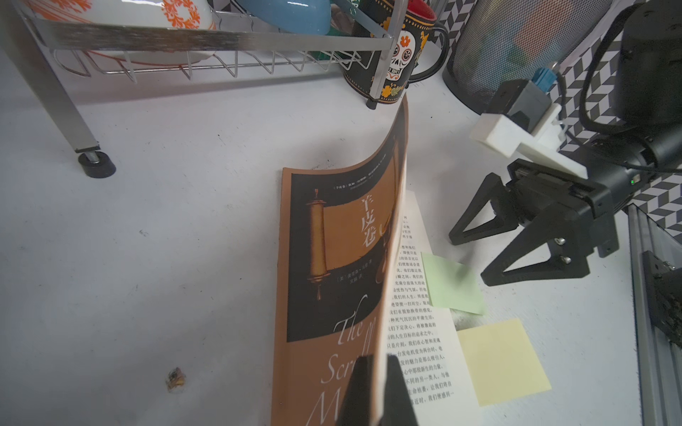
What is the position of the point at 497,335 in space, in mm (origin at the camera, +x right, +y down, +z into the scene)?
(137, 101, 225)

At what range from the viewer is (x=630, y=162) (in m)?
0.19

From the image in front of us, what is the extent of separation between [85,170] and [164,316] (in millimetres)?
117

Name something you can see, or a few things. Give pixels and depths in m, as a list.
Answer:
- green sticky note [451,284]: 0.240 m

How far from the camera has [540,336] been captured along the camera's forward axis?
0.25 meters

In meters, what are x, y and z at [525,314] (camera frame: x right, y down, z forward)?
(0.186, 0.094, 0.257)

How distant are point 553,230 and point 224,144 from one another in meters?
0.30

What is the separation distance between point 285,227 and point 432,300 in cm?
14.8

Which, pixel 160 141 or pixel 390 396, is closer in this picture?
pixel 390 396

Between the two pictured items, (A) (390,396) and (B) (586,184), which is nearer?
(A) (390,396)

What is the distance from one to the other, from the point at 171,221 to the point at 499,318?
0.998ft

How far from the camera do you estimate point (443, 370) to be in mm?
192

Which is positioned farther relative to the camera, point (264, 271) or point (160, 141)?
point (160, 141)

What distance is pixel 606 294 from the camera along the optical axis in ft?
1.08

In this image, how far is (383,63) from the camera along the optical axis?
0.31 metres

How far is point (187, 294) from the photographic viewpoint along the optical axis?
0.16 m

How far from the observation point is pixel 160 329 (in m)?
0.14

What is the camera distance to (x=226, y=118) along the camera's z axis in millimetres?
248
